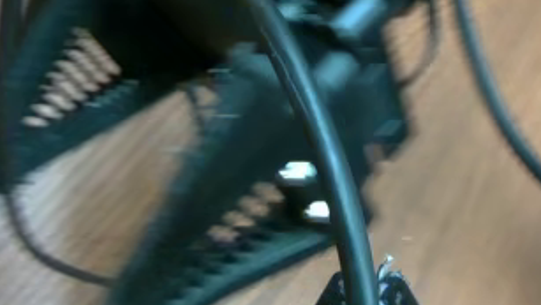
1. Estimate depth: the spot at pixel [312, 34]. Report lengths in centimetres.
~13.7 cm
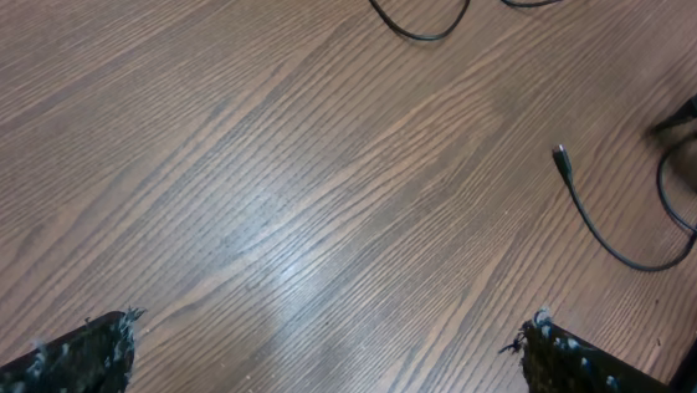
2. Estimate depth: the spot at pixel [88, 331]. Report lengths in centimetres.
~7.9 cm
